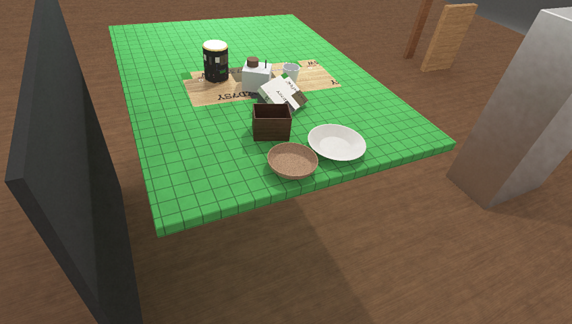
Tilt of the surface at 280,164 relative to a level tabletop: 0°
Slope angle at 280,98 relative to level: 31°
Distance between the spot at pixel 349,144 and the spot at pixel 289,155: 16.8cm
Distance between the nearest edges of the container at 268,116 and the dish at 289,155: 3.9cm
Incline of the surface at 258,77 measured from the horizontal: 90°
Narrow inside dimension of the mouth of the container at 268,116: 6.2cm
